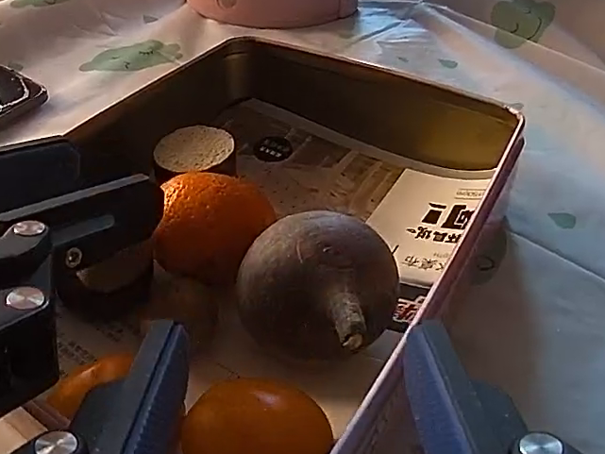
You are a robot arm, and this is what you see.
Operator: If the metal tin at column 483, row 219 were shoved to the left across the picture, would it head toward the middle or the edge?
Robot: The middle
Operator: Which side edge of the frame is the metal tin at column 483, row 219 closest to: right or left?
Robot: Right
